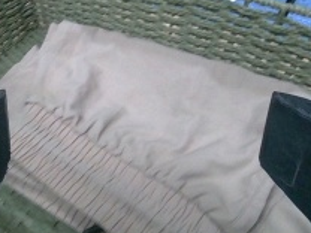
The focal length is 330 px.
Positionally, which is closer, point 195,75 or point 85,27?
point 195,75

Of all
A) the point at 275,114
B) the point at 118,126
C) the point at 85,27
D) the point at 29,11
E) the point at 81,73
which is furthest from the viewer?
the point at 29,11

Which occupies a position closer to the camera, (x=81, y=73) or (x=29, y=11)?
(x=81, y=73)

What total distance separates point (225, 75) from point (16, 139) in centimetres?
18.4

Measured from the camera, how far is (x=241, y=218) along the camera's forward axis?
0.744 ft

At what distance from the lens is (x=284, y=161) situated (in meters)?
0.09

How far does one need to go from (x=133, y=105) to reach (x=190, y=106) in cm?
5.0

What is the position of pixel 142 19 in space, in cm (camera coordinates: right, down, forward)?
(-1.3, -9.4, 31.4)

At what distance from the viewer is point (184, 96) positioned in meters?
0.29

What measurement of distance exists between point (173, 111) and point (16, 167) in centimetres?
13.7

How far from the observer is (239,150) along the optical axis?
258 millimetres

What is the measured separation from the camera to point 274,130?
3.75 inches

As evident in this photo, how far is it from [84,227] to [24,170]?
6.2 centimetres

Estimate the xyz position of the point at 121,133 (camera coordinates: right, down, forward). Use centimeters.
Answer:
(-2.8, 1.4, 26.8)

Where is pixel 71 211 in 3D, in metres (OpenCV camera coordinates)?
(-0.061, 0.068, 0.231)

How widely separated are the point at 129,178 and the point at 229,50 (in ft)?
0.47

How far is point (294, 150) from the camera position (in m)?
0.09

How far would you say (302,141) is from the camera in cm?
8.5

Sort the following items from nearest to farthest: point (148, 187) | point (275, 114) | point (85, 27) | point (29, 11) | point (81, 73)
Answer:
point (275, 114) → point (148, 187) → point (81, 73) → point (85, 27) → point (29, 11)

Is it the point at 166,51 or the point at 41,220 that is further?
the point at 166,51

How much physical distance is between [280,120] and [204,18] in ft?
0.69

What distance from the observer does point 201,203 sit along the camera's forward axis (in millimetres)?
228

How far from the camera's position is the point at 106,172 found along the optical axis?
0.787ft
